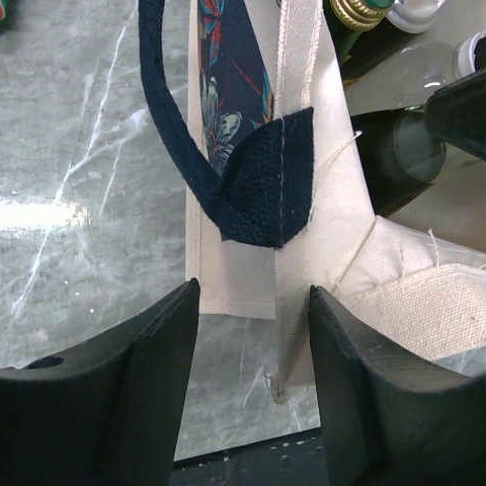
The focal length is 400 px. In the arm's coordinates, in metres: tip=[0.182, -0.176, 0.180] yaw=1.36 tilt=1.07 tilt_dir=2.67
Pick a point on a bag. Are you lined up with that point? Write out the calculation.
Bag: at (291, 335)
Where the gripper would land if lowered vertically: (253, 292)
Error right in the image ≈ 0.009 m
Error up in the image ≈ -0.015 m
Image right, in the arm's axes = (cos(yaw), sin(yaw)) = (cos(1.36), sin(1.36)) = (0.209, 0.978)
Image up, in the arm's axes = (-sin(yaw), cos(yaw)) = (-0.978, 0.209)
Move = error right * image right + error up * image up = 0.009 * (0.209, 0.978) + (-0.015) * (-0.978, 0.209) = (0.017, 0.006) m
Goal = tip + move = (0.182, -0.176) + (0.017, 0.006) = (0.199, -0.170) m
Length of the move = sqrt(0.017^2 + 0.006^2) = 0.018 m
Lined up (within 0.02 m)? 0.018 < 0.02, so yes
